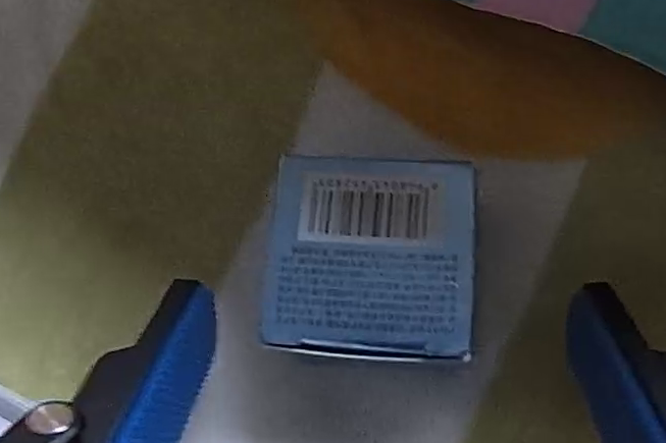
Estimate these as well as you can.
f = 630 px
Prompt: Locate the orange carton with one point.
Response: no orange carton visible

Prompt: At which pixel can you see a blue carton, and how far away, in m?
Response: (x=372, y=265), 0.108 m

